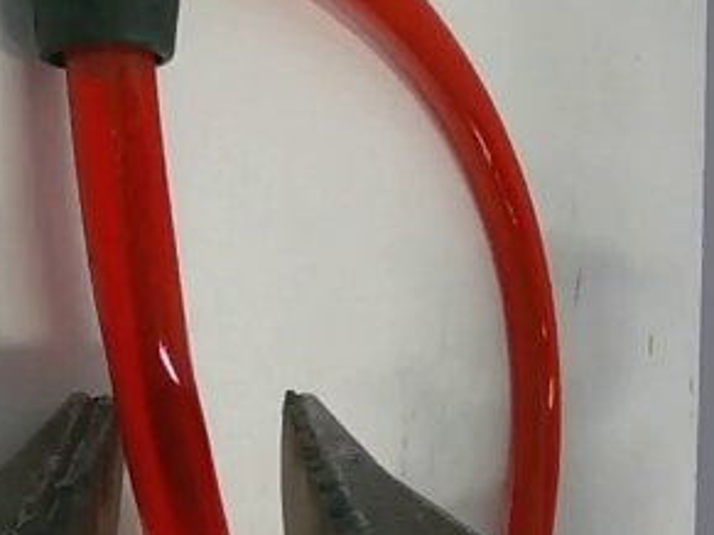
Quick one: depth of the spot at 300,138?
~18.9 cm
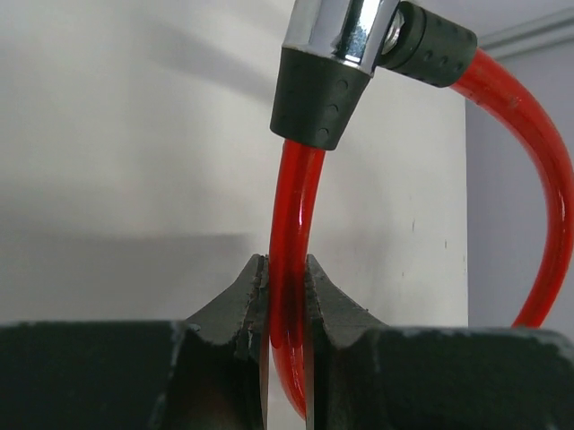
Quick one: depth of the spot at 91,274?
~11.4 cm
